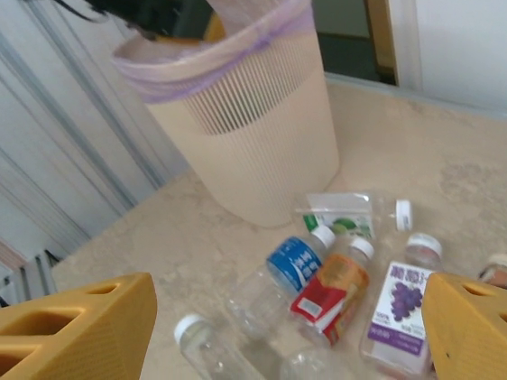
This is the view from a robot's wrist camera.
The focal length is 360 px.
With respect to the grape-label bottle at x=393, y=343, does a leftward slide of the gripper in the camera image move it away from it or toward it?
away from it
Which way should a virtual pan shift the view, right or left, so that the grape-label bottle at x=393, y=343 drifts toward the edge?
left
